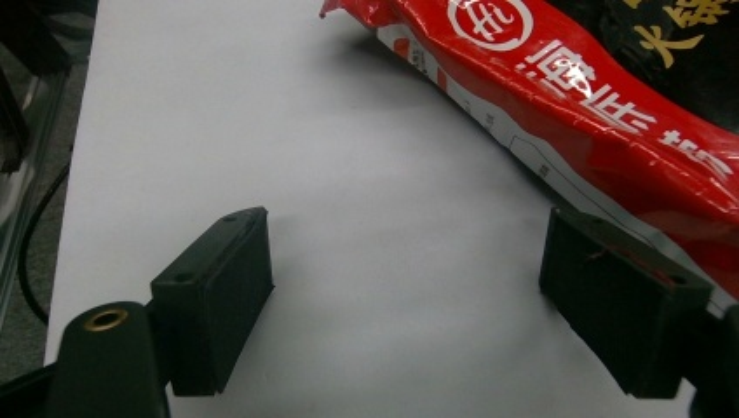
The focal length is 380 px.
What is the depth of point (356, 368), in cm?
9.8
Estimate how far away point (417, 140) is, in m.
0.13
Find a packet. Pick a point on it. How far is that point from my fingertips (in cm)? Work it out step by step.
Where the fingertips would meet: at (402, 234), depth ≈ 11.4 cm
Packet: at (637, 161), depth ≈ 8.6 cm
Forward = object depth - fingertip depth = 8.6 - 11.4 = -2.8 cm
Right of the fingertips ≈ 5.1 cm
Down from the fingertips ≈ -1.8 cm
Straight-line distance = sqrt(forward^2 + right^2 + down^2) = sqrt((-2.8)^2 + 5.1^2 + (-1.8)^2) = 6.1 cm
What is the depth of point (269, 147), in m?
0.13
